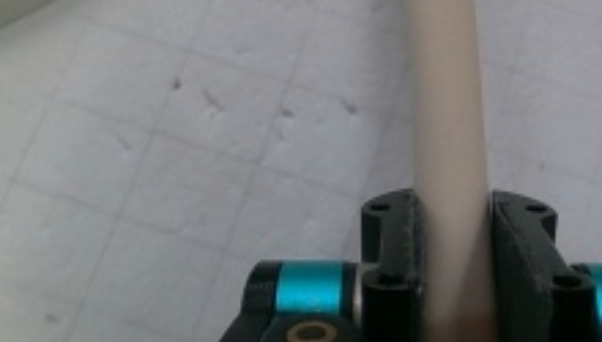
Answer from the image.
Where along the depth axis is the spot at pixel (x=127, y=45), counting from the camera? I need it in mm. Just the number. 143
Tell me how far into the scene the spot at pixel (x=285, y=201) sits, measured from the camera. I need it in mm. Just the number. 129
Measure the straight-line distance from the spot at pixel (x=576, y=291) to the spot at pixel (x=285, y=201). I need it in mm. Just the number. 73
Camera-to-spot at pixel (x=447, y=302) range? I need it in mm. Just the number. 89
I need to know: is the spot at pixel (x=171, y=190) over 200 mm from the camera? Yes or no? No.
Can you tell me which is farther away, the spot at pixel (x=417, y=242) or the spot at pixel (x=91, y=91)? spot at pixel (x=91, y=91)
What's the camera depth reading for the spot at pixel (x=576, y=291)? I need it in mm. Just the number. 67
